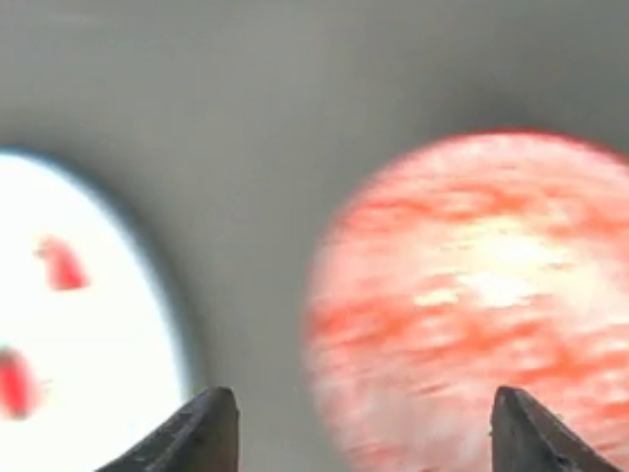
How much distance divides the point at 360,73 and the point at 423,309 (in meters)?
0.104

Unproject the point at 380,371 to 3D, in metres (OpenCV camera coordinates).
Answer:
(0.020, 0.041, 0.263)

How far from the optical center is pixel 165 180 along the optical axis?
37.1cm

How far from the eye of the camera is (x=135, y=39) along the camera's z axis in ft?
1.227

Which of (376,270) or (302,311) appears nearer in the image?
(376,270)

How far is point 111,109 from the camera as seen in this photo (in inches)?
15.08

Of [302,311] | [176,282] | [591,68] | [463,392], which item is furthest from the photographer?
[176,282]

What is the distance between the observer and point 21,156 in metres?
0.389

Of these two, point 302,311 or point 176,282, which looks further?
point 176,282

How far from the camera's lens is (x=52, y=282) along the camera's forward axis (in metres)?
0.395

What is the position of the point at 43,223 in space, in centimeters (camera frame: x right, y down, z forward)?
(-11.7, -0.5, 39.2)

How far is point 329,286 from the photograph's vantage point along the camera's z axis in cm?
26.9

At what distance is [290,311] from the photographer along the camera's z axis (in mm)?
343

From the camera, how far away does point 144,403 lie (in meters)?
0.371

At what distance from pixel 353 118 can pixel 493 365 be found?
0.382 ft

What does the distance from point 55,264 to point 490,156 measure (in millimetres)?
224

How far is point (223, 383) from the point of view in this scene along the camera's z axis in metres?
0.361

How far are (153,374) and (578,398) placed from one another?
0.192 metres

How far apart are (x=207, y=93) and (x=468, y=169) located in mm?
145

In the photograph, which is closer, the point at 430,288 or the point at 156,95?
the point at 430,288

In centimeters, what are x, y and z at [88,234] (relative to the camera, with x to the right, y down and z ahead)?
(-9.4, 0.0, 37.7)

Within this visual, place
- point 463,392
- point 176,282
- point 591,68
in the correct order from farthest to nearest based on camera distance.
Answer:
point 176,282 > point 591,68 > point 463,392

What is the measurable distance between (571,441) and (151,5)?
30.1 centimetres
